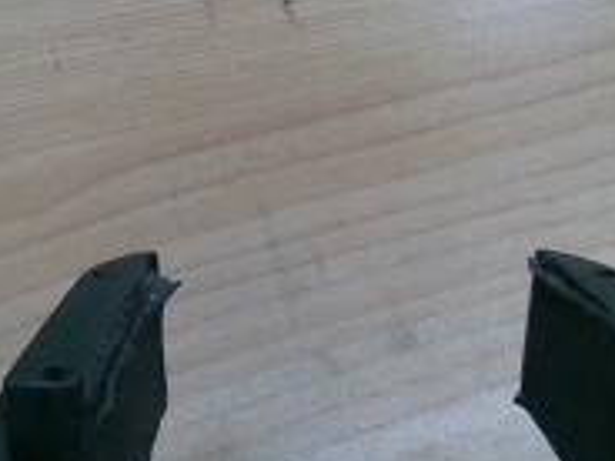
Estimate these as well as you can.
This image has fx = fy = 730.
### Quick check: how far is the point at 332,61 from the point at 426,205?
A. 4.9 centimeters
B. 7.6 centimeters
A

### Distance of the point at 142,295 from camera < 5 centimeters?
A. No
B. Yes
A

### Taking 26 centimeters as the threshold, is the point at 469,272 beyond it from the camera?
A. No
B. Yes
A

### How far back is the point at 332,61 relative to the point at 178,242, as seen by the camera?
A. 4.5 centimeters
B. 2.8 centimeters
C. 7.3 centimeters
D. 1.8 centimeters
B

